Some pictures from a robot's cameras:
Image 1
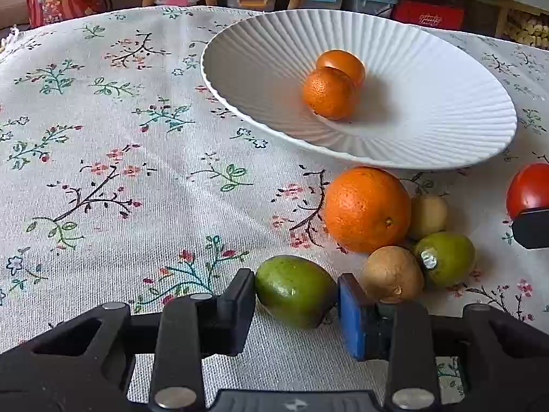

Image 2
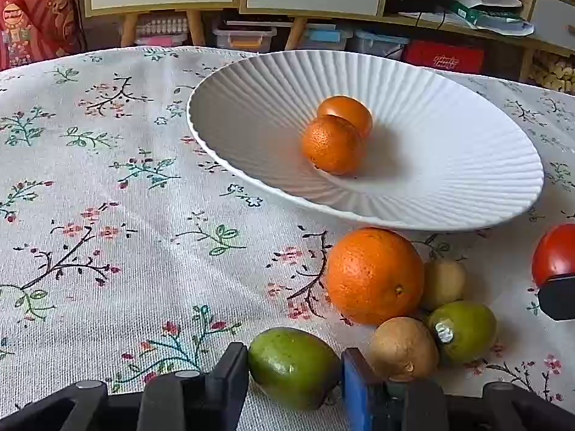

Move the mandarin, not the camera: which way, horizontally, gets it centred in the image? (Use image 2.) Left.
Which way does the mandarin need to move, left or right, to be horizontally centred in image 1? Left.
